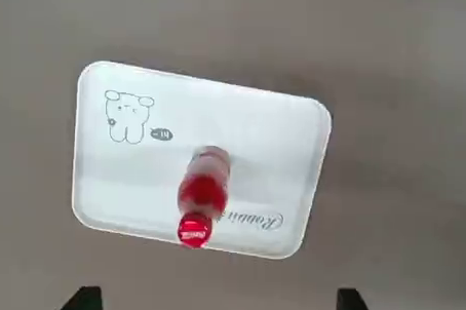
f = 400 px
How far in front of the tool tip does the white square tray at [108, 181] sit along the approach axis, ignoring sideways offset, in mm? 361
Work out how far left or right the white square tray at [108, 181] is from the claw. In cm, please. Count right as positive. -17.4
